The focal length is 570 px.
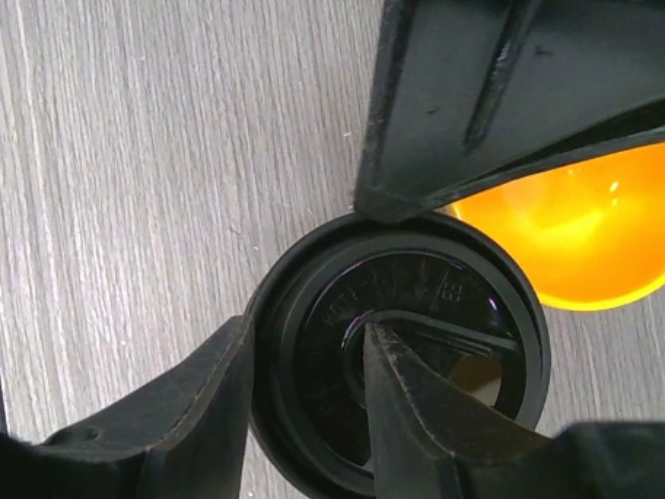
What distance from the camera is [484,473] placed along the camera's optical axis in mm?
46

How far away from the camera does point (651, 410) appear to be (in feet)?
0.936

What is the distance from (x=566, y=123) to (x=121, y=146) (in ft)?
0.690

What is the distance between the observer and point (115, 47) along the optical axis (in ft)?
0.878

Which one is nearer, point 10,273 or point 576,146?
point 576,146

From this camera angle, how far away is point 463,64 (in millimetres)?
112

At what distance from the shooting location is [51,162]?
263 mm

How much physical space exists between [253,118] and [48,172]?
9.8 cm

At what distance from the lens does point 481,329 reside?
0.159 m

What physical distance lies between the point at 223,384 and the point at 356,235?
6.7 centimetres

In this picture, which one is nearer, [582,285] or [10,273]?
[582,285]

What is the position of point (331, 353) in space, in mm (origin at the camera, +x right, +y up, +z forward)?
(0, -28, 151)

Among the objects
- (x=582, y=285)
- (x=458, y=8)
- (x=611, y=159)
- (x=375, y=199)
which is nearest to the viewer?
(x=458, y=8)

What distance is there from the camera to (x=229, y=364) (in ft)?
0.363

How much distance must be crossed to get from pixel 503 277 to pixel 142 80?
0.195 m

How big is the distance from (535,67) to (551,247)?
6.32 inches

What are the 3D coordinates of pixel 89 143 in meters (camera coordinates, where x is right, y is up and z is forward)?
(-0.113, 0.049, 0.265)

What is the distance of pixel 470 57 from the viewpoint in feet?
0.362

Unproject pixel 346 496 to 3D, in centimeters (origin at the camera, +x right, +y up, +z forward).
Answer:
(0.4, -6.6, 15.1)

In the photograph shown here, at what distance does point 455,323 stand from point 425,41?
7.8 centimetres

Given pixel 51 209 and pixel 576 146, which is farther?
pixel 51 209

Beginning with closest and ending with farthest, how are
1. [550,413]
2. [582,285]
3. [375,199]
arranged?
[375,199], [582,285], [550,413]

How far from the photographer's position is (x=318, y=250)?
0.158 metres
